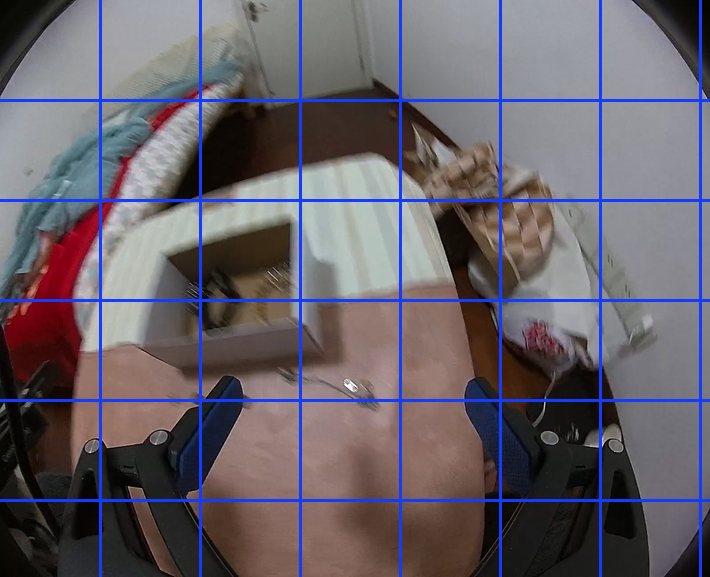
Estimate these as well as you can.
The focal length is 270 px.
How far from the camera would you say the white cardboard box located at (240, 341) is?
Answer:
Estimated at 216 mm.
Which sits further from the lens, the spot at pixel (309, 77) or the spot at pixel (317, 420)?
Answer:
The spot at pixel (309, 77) lies farther out.
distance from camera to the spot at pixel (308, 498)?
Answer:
I'd say 195 mm.
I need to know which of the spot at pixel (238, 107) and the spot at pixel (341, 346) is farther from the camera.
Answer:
The spot at pixel (238, 107) is the farther one.
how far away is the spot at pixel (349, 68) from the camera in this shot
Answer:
I'd say 1641 mm.
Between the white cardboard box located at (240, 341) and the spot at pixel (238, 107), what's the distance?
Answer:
About 2376 mm apart.
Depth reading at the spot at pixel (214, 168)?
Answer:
About 1372 mm from the camera.
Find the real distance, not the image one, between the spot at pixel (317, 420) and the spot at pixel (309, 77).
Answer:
roughly 2435 mm
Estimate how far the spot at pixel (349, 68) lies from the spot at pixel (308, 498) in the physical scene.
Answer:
2546 mm or so.
